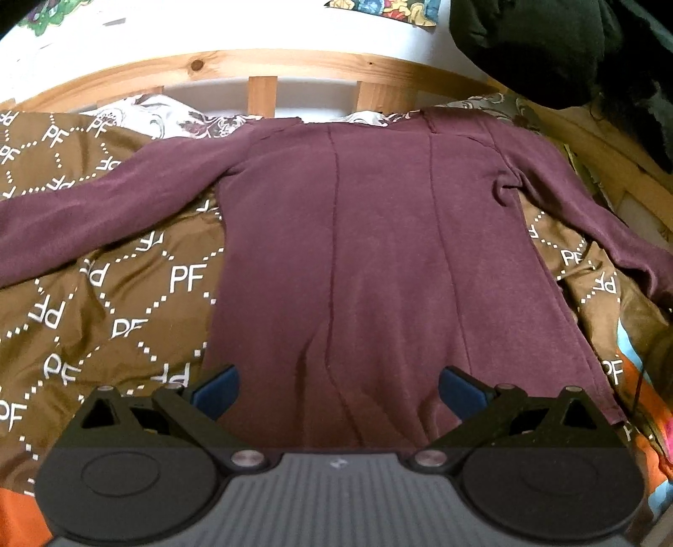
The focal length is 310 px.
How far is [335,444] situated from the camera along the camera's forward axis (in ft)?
0.58

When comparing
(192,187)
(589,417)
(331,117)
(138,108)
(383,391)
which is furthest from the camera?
(331,117)

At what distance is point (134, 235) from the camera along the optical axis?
26.2 centimetres

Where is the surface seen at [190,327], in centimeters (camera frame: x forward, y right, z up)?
(22.5, -11.7, -2.8)

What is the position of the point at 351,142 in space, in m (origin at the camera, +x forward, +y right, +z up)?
(0.354, 0.014, 0.185)

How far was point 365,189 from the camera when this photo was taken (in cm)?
32.3

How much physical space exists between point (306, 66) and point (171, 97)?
8.82 inches

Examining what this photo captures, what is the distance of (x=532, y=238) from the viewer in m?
0.32

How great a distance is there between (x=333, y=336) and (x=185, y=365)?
0.370ft

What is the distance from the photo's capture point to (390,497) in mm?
47

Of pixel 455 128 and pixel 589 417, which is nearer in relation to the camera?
pixel 589 417

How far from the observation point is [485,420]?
0.239ft

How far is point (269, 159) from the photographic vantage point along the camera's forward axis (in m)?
0.32

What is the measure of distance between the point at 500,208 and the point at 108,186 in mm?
448

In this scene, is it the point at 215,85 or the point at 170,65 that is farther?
the point at 215,85

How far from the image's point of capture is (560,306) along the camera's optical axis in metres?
0.26

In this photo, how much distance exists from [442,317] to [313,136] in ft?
0.87

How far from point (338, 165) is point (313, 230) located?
0.10 m

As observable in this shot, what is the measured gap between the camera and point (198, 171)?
0.943 feet

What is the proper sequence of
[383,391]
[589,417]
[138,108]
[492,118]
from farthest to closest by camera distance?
[492,118]
[138,108]
[383,391]
[589,417]

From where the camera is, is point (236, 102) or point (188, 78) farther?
point (236, 102)

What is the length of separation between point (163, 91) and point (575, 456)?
1.893 feet

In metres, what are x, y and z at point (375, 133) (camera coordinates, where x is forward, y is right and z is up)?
(0.367, 0.047, 0.206)
